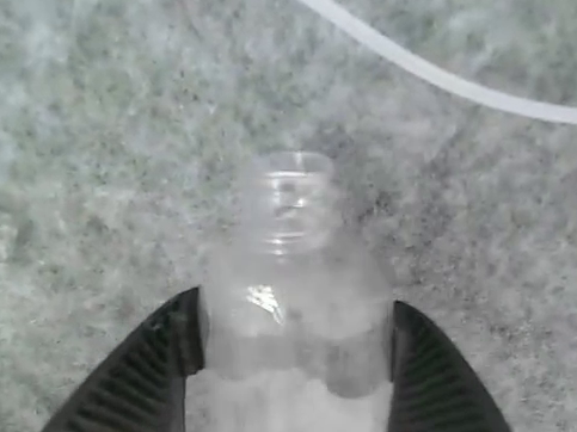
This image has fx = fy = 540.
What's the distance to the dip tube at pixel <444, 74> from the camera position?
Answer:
Its depth is about 0.12 m.
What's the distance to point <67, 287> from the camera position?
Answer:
Its depth is about 0.14 m.
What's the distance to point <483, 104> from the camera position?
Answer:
Its depth is about 0.12 m.
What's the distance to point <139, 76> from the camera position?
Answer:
Its depth is about 0.12 m.
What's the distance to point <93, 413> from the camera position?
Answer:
Its depth is about 0.09 m.
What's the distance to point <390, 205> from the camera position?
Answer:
Its depth is about 0.13 m.
